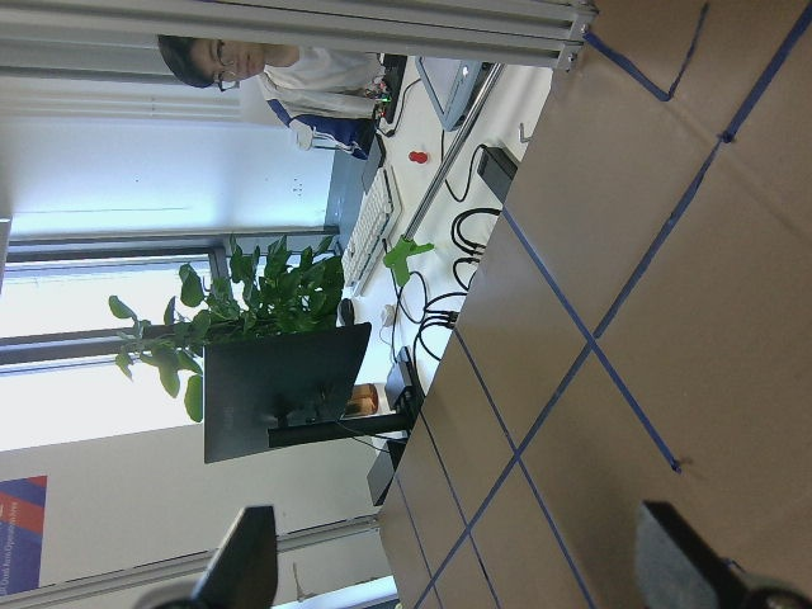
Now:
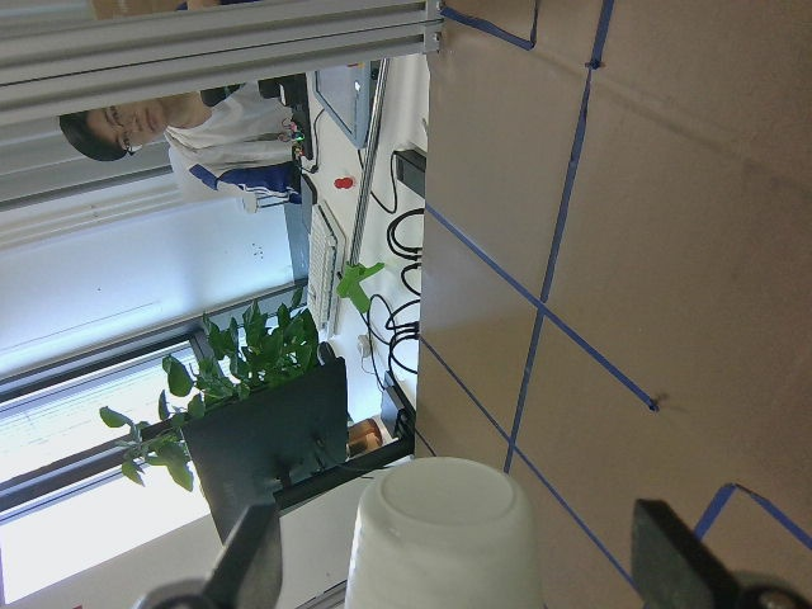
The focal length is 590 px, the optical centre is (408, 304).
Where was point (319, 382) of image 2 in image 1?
[340, 340]
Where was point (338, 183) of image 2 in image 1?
[412, 155]
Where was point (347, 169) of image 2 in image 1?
[425, 144]
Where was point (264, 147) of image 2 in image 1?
[342, 101]
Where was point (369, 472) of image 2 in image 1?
[362, 436]
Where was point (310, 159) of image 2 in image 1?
[389, 122]
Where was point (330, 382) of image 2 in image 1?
[351, 343]
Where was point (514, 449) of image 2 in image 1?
[517, 461]
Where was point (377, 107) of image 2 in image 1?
[481, 99]
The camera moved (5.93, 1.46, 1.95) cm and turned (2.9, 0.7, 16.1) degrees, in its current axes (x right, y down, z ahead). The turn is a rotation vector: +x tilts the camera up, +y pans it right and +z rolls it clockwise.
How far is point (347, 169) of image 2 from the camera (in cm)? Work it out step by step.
In image 1: (425, 144)
Lens distortion: small
Corrected for the turn = (425, 144) rotated by (-2.9, -0.7, -16.1) degrees = (377, 178)
Disparity in x = 377 - 347 = 30 px
Pixels from centre = 377 - 408 = -31 px
Depth = (focal length × move right - pixels from centre × move ahead) / disparity = (590 × 5.93 - (-31) × 1.95) / 30 = (3498.7 - (-60.45)) / 30 = 3559.15 / 30 = 118.6 cm
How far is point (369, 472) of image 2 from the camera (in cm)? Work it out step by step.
In image 1: (362, 436)
Lens distortion: small
Corrected for the turn = (362, 436) rotated by (-2.9, -0.7, -16.1) degrees = (397, 476)
Disparity in x = 397 - 369 = 28 px
Pixels from centre = 397 - 408 = -11 px
Depth = (focal length × move right - pixels from centre × move ahead) / disparity = (590 × 5.93 - (-11) × 1.95) / 28 = (3498.7 - (-21.45)) / 28 = 3520.15 / 28 = 125.7 cm
